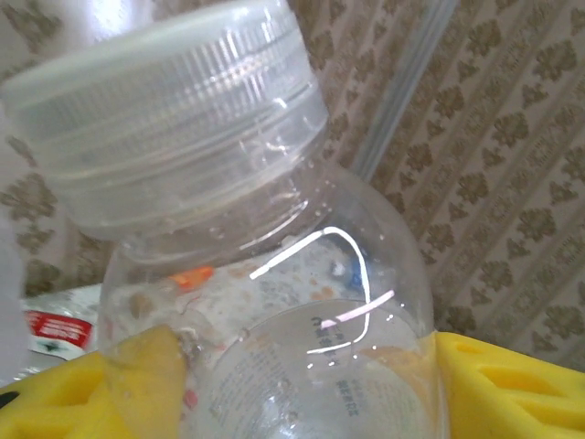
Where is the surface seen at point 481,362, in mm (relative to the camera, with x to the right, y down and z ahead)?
(38, 29, 72)

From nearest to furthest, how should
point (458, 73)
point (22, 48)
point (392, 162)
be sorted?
point (22, 48) < point (458, 73) < point (392, 162)

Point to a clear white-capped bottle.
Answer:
[274,302]

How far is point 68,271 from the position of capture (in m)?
0.543

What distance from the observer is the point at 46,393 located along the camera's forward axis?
6.3cm

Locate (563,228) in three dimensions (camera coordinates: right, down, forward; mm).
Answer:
(506, 15, 665)

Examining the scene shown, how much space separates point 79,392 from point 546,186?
80.9 centimetres

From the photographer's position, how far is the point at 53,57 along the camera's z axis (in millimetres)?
383

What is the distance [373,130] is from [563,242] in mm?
464

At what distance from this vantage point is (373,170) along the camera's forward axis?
3.041 ft

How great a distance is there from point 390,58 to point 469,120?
8.50 inches

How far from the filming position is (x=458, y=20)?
745mm

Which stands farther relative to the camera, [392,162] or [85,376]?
[392,162]

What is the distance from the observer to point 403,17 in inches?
28.67

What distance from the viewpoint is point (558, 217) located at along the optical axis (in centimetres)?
66.8

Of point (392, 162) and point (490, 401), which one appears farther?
point (392, 162)

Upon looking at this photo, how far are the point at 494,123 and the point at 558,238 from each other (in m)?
0.258

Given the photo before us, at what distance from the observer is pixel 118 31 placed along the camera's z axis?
0.411 metres
